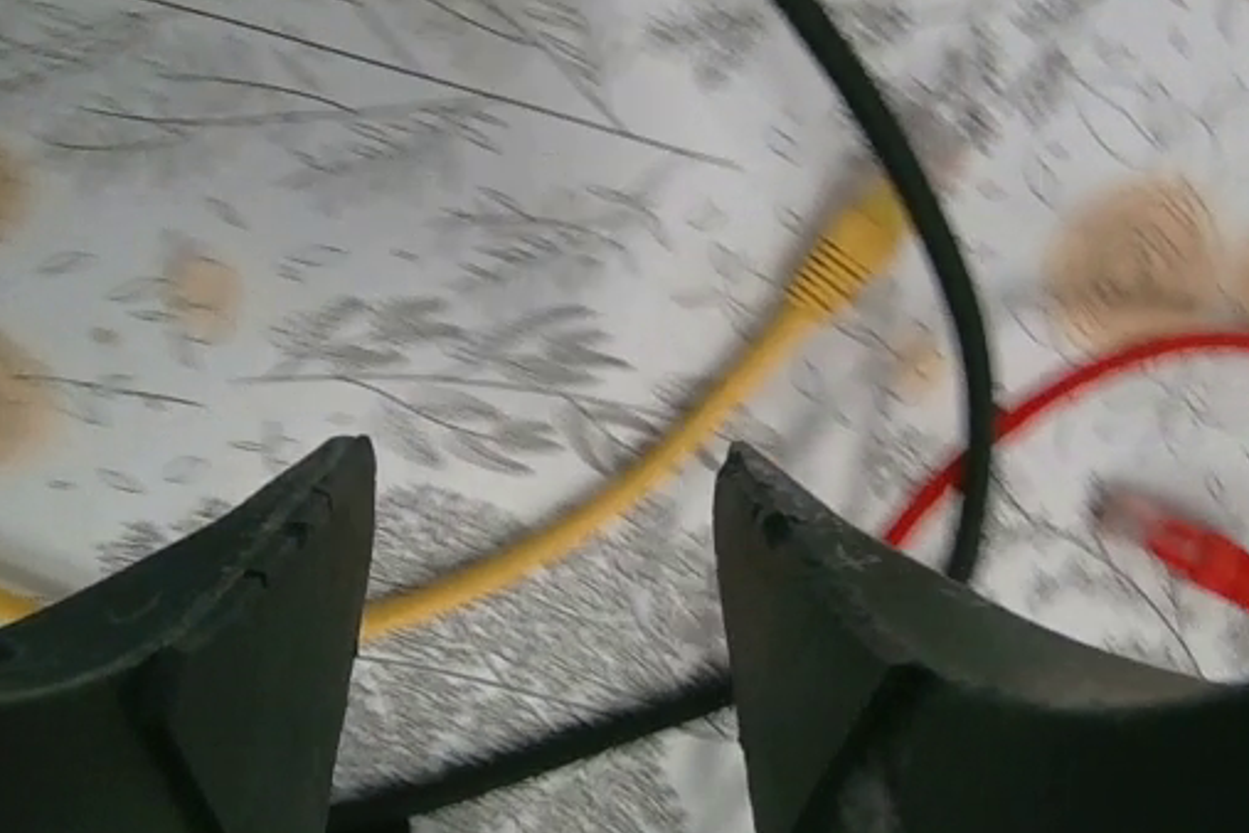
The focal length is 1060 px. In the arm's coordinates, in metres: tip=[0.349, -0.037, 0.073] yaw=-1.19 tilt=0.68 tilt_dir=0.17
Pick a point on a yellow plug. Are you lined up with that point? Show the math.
Yellow plug: at (846, 247)
Spot straight below the gripper: (488, 352)
Gap right in the image ≈ 0.073 m
Gap up in the image ≈ 0.020 m
Image right, in the arm's axes = (cos(yaw), sin(yaw)) = (cos(-1.19), sin(-1.19)) = (0.372, -0.928)
Image up, in the arm's axes = (-sin(yaw), cos(yaw)) = (0.928, 0.372)
Move = gap right * image right + gap up * image up = 0.073 * (0.372, -0.928) + 0.020 * (0.928, 0.372) = (0.046, -0.060) m
Target = tip + move = (0.349, -0.037) + (0.046, -0.060) = (0.395, -0.097) m
Length of the move = sqrt(0.046^2 + (-0.060)^2) = 0.076 m
Lined up (within 0.02 m)? 0.076 >= 0.02, so no
